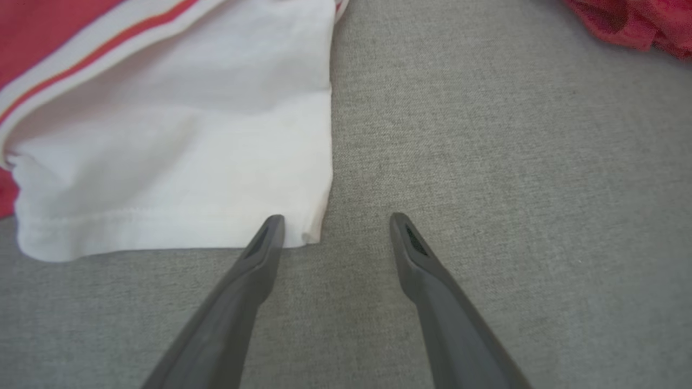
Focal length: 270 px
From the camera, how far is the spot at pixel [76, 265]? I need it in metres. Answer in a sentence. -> From where the picture was taken, the spot at pixel [76, 265] is about 0.108 metres away.
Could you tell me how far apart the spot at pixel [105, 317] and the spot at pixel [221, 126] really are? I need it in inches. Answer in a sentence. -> The actual distance between the spot at pixel [105, 317] and the spot at pixel [221, 126] is close to 3.7 inches.
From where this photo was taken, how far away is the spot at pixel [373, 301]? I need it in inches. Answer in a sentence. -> The spot at pixel [373, 301] sits 4.0 inches from the camera.
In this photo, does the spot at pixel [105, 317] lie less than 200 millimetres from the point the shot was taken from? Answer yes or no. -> Yes
